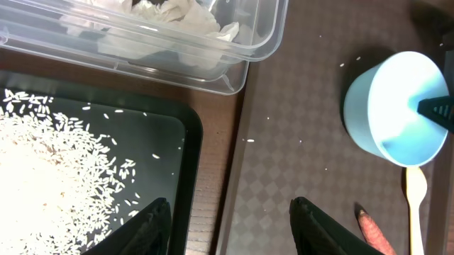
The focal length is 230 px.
Determine whether the brown tray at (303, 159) is positioned to the right of the gripper in the frame. Reply YES or NO.

YES

What is the separation between the fingertips and the pale yellow spoon? I need it in centimetres. Roughly is fine.

About 31 cm.

Tool tip moves 20 cm along its heading. Still short of the brown tray afterwards? Reply YES or NO.

NO

